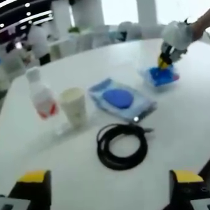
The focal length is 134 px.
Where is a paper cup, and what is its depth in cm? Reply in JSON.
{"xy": [74, 106], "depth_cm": 30.3}
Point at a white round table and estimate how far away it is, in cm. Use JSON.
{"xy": [196, 126], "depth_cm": 28.5}
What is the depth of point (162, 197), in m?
0.179
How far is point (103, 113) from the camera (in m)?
0.375
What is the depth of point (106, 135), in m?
0.294
